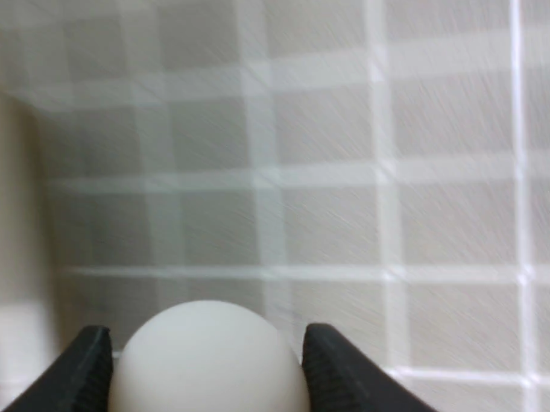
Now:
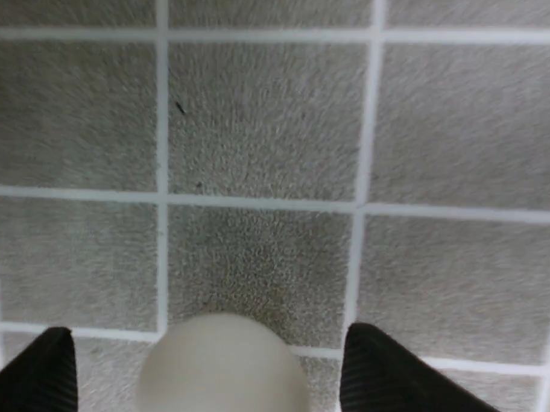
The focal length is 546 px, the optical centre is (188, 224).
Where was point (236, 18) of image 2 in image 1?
[347, 263]
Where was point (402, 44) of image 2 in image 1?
[441, 280]
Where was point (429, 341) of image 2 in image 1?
out of view
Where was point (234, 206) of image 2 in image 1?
hidden
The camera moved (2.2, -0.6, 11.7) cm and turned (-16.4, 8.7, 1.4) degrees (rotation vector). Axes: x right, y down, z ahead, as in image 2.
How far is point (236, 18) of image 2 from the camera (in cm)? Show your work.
Match in image 1: (347, 263)
Lens distortion: small
Corrected for the turn = (347, 263) rotated by (16.4, -8.7, -1.4) degrees = (261, 103)
Shift in y = 103 - 18 = 85 px
Pixels from centre = 103 - 224 = -121 px
Depth = (focal length * move down - pixels from centre * move ahead) / shift = (546 * (-0.6) - (-121) * 11.7) / 85 = (-327.6 - (-1415.7)) / 85 = 1088.1 / 85 = 12.8 cm
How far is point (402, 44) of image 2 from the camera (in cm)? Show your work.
Match in image 1: (441, 280)
Lens distortion: small
Corrected for the turn = (441, 280) rotated by (16.4, -8.7, -1.4) degrees = (348, 118)
Shift in y = 118 - 44 = 74 px
Pixels from centre = 118 - 224 = -106 px
Depth = (focal length * move down - pixels from centre * move ahead) / shift = (546 * (-0.6) - (-106) * 11.7) / 74 = (-327.6 - (-1240.2)) / 74 = 912.6 / 74 = 12.3 cm
